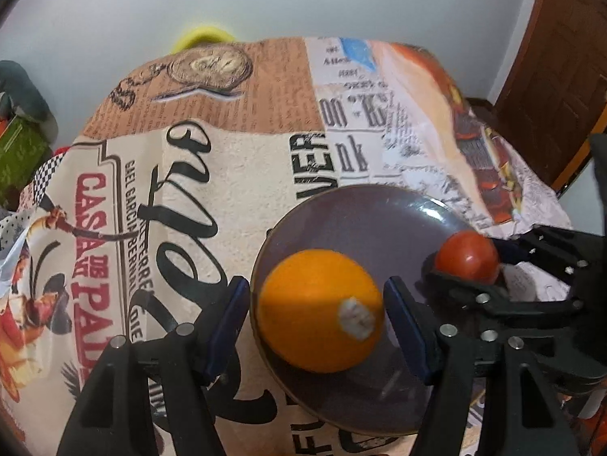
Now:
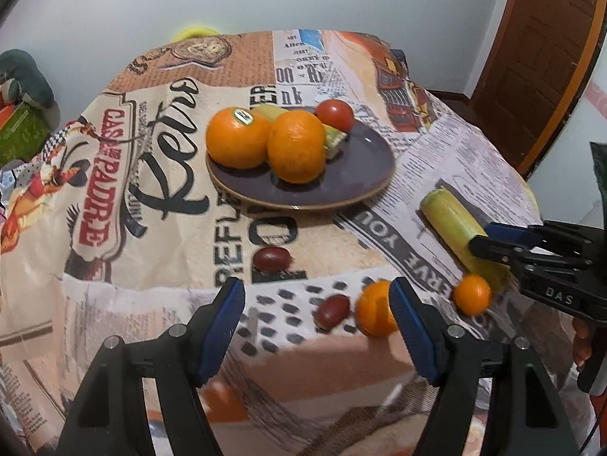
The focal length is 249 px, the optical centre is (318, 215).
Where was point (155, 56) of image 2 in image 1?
[145, 78]
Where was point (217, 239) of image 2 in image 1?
[299, 450]
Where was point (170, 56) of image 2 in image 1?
[166, 78]
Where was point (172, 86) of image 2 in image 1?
[170, 134]
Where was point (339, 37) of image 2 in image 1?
[393, 53]
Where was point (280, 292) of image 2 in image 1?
out of view
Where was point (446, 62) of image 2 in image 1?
[472, 66]
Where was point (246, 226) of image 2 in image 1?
[335, 432]
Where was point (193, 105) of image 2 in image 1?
[205, 177]
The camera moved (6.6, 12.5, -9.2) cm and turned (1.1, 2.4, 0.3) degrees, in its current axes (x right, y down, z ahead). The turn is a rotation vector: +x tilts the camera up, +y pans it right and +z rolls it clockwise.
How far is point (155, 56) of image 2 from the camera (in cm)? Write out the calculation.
Match in image 1: (145, 78)
Lens distortion: too large to triangulate
Depth by eye ~ 32.6 cm
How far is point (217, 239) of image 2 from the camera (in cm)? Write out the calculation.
Match in image 1: (299, 450)
Lens distortion: too large to triangulate
Depth by eye ~ 18.7 cm
